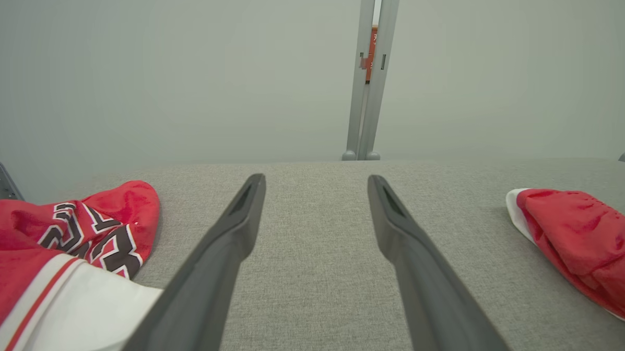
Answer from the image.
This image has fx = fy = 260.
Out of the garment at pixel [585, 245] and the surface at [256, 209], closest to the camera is the surface at [256, 209].
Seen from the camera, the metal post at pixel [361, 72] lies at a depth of 24.3 in.
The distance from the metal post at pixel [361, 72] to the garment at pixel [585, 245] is 20.7 in.
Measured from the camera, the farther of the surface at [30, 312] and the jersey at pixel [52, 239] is the jersey at pixel [52, 239].
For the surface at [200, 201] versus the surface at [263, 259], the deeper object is the surface at [200, 201].
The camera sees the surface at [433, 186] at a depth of 13.7 in.
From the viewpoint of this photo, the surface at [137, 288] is 7.7 in away.
